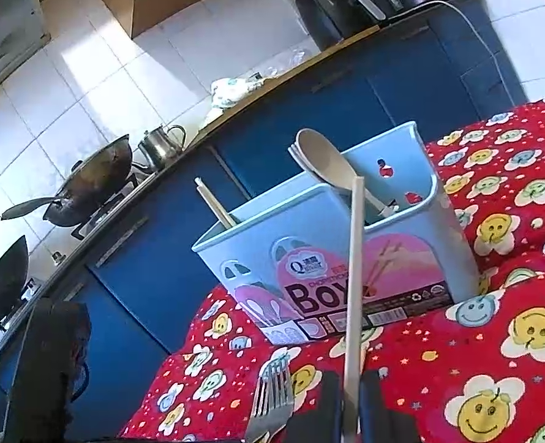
Comparing how far point (57, 175) and point (352, 338) are from the camera, the farther is point (57, 175).
The segment joining point (172, 141) and point (165, 366) has a length of 92.5 centimeters.
Between point (352, 338) and point (57, 175), the distance is 132.1 centimeters.
